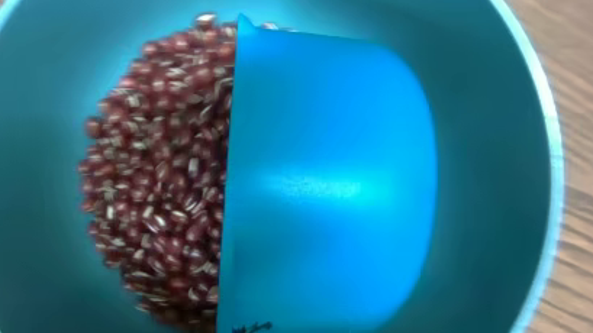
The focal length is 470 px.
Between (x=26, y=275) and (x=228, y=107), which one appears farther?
(x=228, y=107)

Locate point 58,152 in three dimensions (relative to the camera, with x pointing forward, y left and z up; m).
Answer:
(0.160, 0.086, 0.005)

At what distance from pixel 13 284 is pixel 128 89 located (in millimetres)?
81

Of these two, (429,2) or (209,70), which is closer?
(429,2)

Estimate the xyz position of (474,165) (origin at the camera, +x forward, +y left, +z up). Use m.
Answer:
(0.162, -0.057, 0.000)

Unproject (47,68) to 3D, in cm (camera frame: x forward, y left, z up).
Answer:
(14.4, 8.1, 3.2)

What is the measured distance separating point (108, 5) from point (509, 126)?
0.13 m

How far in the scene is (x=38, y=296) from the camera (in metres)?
0.14

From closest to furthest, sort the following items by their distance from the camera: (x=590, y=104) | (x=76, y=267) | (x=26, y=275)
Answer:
(x=26, y=275) → (x=76, y=267) → (x=590, y=104)

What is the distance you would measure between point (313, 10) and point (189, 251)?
99mm

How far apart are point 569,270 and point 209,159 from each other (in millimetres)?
188

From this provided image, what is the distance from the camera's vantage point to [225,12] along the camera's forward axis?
0.584 ft

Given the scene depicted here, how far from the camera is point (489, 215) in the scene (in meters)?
0.16

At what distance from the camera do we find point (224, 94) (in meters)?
0.17

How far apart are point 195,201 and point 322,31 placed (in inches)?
3.17

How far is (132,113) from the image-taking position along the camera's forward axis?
17.1 cm

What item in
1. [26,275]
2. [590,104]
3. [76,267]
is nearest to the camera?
[26,275]

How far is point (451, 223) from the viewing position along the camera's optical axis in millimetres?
170

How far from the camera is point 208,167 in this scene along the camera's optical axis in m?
0.17

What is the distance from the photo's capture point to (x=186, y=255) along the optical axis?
0.17 m

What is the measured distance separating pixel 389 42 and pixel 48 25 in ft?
0.37

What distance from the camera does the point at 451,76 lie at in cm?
16.0
